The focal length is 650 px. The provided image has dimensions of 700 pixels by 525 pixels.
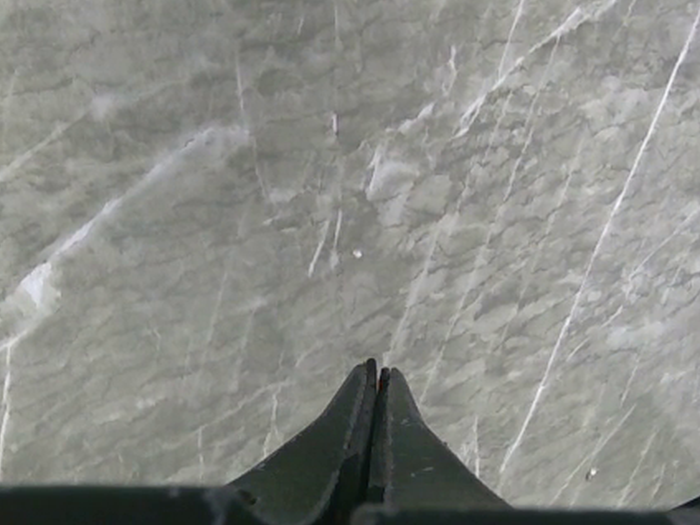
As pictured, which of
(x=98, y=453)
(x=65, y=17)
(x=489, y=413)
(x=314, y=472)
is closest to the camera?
(x=314, y=472)

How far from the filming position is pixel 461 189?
291mm

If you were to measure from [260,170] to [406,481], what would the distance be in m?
0.186

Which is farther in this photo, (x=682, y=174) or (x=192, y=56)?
(x=682, y=174)

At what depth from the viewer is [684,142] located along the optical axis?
1.117ft

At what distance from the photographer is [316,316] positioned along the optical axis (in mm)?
281

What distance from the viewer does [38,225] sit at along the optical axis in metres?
0.226

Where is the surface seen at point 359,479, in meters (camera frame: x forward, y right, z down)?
(0.083, 0.001, 0.028)

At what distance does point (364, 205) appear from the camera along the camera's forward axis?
0.273 m

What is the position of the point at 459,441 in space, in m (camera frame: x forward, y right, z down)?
(0.343, 0.060, 0.097)

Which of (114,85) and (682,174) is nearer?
(114,85)

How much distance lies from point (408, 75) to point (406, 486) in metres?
0.211

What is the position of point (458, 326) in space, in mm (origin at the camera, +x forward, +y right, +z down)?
(316, 54, 31)

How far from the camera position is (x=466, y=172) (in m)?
0.289

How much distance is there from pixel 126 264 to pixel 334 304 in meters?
0.086

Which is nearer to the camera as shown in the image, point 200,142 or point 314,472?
point 314,472

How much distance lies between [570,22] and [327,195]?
13.5cm

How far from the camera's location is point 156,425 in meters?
0.266

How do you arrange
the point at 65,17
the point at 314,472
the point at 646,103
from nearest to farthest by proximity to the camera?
1. the point at 314,472
2. the point at 65,17
3. the point at 646,103

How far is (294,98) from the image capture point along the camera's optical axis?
24.7 cm

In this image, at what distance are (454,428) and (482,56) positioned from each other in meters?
0.186

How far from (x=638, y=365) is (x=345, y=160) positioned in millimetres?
243

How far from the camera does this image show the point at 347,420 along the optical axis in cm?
10.7
